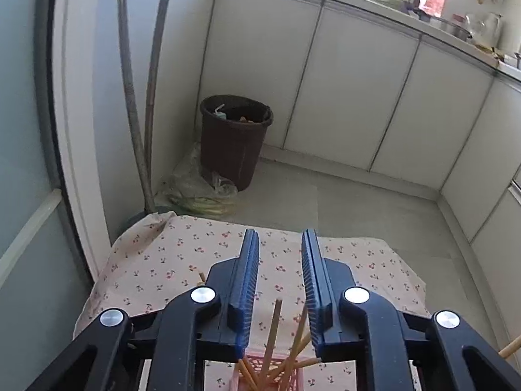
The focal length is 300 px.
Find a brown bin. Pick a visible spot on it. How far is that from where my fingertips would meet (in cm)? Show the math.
Where the fingertips would meet: pixel (281, 243), depth ≈ 13.1 cm
Brown bin: pixel (232, 143), depth ≈ 96.3 cm
Forward = object depth − fingertip depth = 96.3 − 13.1 = 83.2 cm
Right of the fingertips ≈ -16.1 cm
Down from the fingertips ≈ -10.6 cm
Distance = √(forward² + right² + down²) = √(83.2² + (-16.1)² + (-10.6)²) = 85.4 cm
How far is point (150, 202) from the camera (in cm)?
57.7
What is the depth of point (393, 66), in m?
1.053
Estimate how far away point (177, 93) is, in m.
0.940
